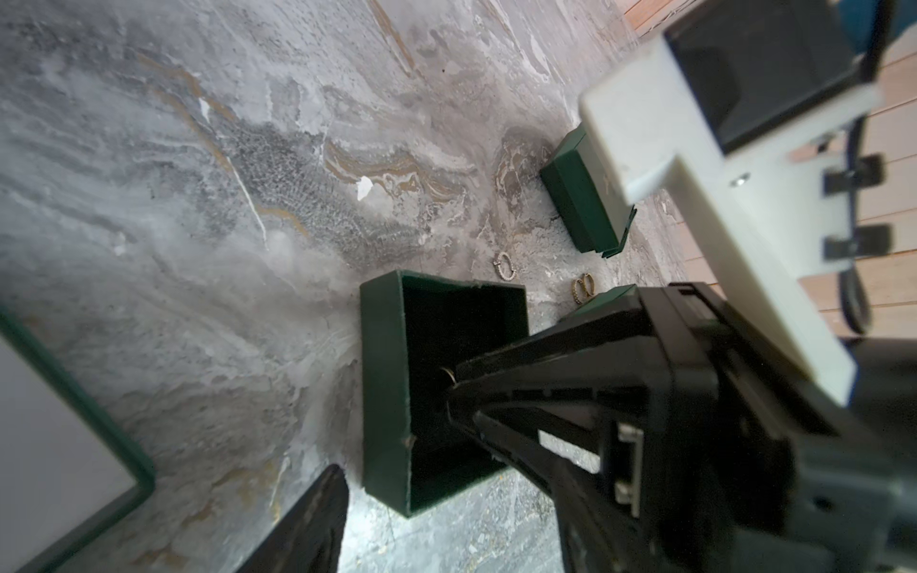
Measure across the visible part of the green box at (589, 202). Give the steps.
Real span ~ 9.3 cm
Opposite edges: (556, 149), (620, 251)
Span in the image = sqrt((620 - 556)**2 + (251 - 149)**2) = 120 px
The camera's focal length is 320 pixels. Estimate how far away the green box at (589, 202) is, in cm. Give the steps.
Distance = focal length * real span / span in the image = 320 * 9.3 / 120 = 24.8 cm
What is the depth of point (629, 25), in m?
0.549
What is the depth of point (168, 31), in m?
0.109
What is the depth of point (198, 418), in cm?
9.9
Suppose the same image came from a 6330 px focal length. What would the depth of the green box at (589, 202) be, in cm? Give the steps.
Distance = focal length * real span / span in the image = 6330 * 9.3 / 120 = 490.6 cm
